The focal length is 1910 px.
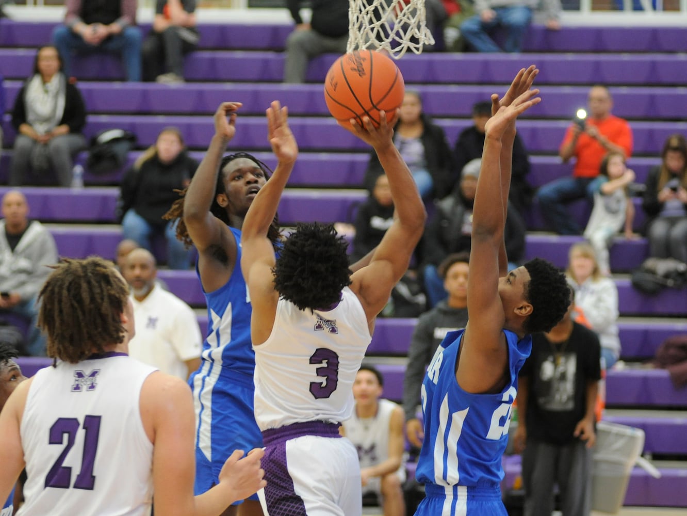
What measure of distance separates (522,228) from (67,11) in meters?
7.66

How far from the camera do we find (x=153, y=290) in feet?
41.7

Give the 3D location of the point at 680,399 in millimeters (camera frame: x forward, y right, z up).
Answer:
(15327, 2702, -1131)

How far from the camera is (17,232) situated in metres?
15.8

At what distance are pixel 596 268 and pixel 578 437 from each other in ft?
10.8

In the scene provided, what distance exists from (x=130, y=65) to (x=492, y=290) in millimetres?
15536

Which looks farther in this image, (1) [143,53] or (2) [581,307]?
(1) [143,53]

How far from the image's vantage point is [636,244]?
57.5ft

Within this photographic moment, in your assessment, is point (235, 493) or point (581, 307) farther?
point (581, 307)

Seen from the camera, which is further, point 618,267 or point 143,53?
point 143,53

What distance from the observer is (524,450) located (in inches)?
477

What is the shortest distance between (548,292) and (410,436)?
19.6ft

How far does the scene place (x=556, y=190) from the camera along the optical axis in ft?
58.4

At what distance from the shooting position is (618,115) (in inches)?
802

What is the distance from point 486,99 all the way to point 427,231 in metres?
4.58

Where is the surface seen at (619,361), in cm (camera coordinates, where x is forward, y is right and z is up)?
(1619, 233, -88)

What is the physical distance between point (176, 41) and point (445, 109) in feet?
10.3

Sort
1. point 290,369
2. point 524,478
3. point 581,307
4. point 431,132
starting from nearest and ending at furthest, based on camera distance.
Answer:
point 290,369 < point 524,478 < point 581,307 < point 431,132

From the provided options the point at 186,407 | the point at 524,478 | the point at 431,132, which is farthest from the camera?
the point at 431,132

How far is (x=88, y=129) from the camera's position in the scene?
2021 centimetres

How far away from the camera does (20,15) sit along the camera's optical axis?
991 inches

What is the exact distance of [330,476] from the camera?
20.7 ft

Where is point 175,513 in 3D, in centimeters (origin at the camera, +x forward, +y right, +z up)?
(505, -45, -68)
